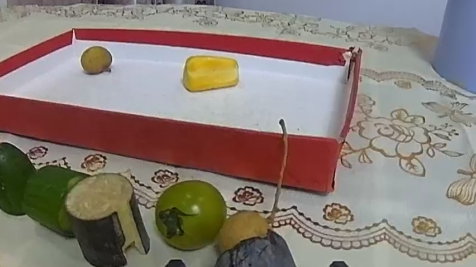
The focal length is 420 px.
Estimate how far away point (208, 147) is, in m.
0.24
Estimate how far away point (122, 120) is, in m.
0.25
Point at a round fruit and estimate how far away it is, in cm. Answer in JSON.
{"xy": [190, 210], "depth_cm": 18.7}
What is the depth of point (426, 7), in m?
1.03
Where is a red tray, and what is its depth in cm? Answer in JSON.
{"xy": [184, 137], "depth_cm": 24.3}
